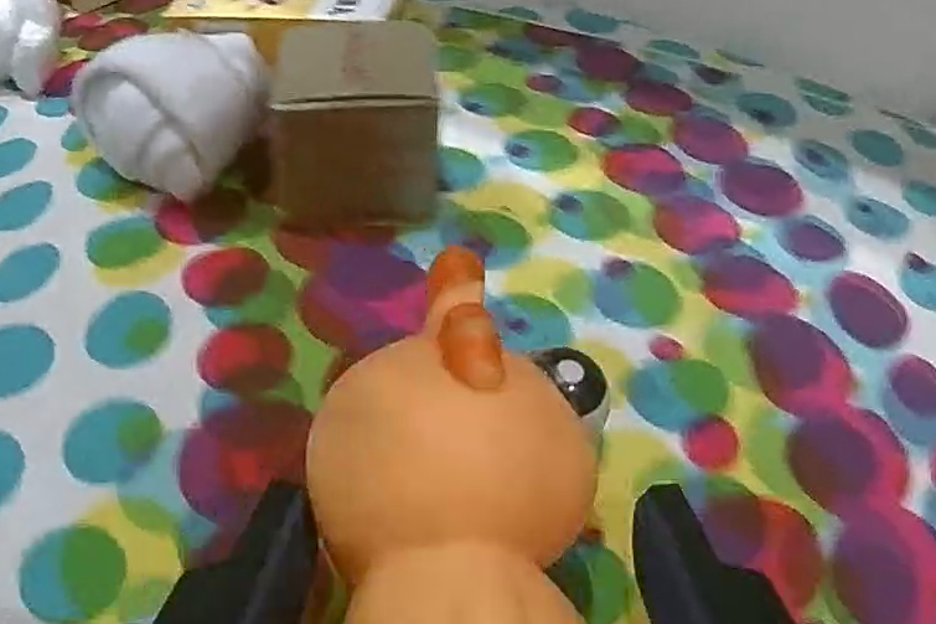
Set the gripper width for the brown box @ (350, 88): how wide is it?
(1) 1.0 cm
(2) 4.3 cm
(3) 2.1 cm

2

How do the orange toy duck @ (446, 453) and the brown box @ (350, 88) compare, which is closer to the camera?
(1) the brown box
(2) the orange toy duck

2

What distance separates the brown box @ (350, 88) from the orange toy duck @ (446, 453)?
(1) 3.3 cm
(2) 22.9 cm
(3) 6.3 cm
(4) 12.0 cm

4

